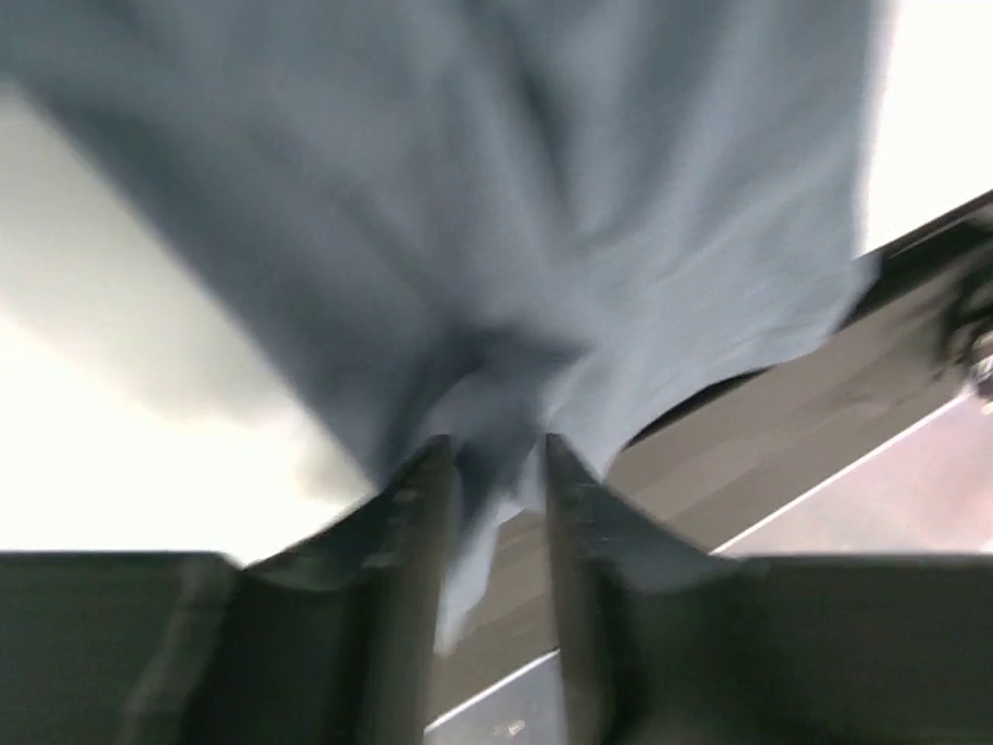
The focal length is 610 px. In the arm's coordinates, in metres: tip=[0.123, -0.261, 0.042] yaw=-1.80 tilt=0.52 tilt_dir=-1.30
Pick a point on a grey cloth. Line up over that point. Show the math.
Grey cloth: pixel (494, 224)
Spot straight below the gripper: (448, 381)
Gap right in the picture ≈ 0.014 m
Gap up in the picture ≈ 0.044 m
Picture right, in the arm's axes = (cos(yaw), sin(yaw)) = (cos(-1.80), sin(-1.80)) = (-0.227, -0.974)
Picture up, in the arm's axes = (-sin(yaw), cos(yaw)) = (0.974, -0.227)
Move = gap right × picture right + gap up × picture up = 0.014 × (-0.227, -0.974) + 0.044 × (0.974, -0.227) = (0.040, -0.024) m
Goal = tip + move = (0.123, -0.261) + (0.040, -0.024) = (0.163, -0.285) m
Length of the move = √(0.040² + (-0.024)²) = 0.047 m
Lined up before the move (within 0.02 m)? 0.047 ≥ 0.02, so no
